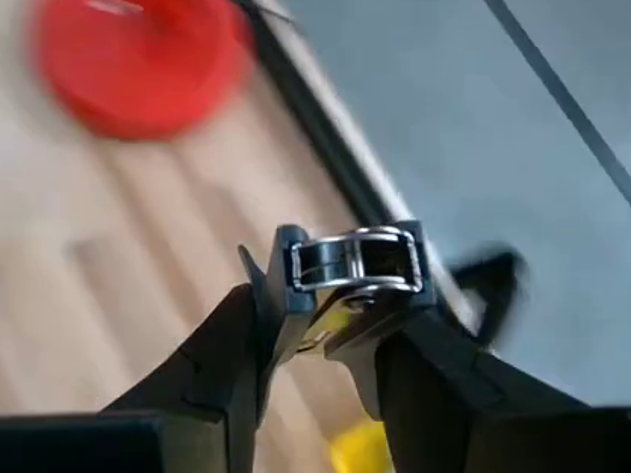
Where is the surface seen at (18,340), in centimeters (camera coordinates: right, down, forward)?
(-17.6, 6.2, 27.6)

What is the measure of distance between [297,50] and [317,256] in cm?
33.7

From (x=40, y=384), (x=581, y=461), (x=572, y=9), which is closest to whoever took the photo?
(x=581, y=461)

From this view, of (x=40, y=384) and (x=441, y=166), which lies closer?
(x=40, y=384)

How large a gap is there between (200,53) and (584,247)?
1.475 m

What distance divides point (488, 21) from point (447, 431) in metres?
1.825

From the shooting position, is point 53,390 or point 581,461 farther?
point 53,390

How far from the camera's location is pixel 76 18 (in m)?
0.311

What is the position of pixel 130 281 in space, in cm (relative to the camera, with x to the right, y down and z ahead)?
(-11.8, 2.9, 30.4)

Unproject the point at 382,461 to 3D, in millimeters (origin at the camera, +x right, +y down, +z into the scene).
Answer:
(41, 141, 315)

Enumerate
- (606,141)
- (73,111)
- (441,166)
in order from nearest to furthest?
(73,111), (441,166), (606,141)

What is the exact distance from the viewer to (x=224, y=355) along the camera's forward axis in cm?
7.2

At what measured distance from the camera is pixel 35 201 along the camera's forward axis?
299 millimetres

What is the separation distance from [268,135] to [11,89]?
7.08 inches

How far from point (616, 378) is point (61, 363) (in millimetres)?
1529

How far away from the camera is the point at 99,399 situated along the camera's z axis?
282 mm

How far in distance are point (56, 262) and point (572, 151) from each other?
1649 mm

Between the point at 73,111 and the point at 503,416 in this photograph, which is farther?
the point at 73,111

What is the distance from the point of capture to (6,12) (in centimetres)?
32.4

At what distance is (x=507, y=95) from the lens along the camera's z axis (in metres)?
1.582

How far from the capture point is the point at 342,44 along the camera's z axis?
1.459 meters

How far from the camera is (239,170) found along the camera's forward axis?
346 millimetres

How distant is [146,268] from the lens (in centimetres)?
30.9
